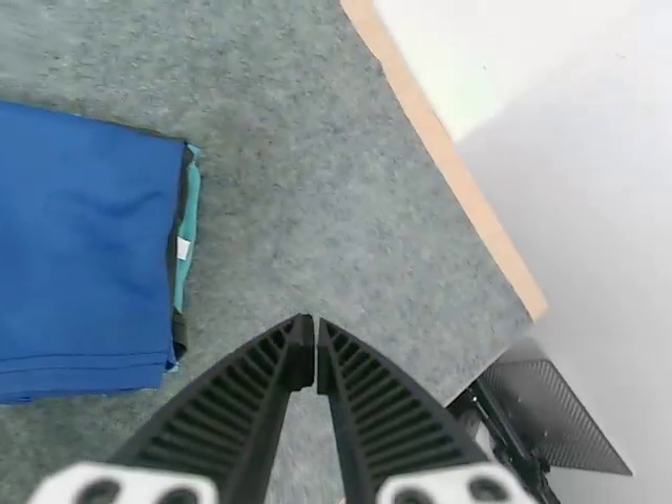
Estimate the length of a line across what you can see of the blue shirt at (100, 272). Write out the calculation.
Real size: about 15.9 cm
Edge pixels: (100, 121), (100, 393)
Size in pixels = 393 - 121 = 272 px
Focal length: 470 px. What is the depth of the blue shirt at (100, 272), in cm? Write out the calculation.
Depth = focal length * real size / size in pixels = 470 * 15.9 / 272 = 27.5 cm
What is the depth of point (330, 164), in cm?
41.1
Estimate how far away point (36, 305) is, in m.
0.249
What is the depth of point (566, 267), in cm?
69.8
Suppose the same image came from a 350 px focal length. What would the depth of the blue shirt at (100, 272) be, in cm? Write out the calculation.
Depth = focal length * real size / size in pixels = 350 * 15.9 / 272 = 20.5 cm
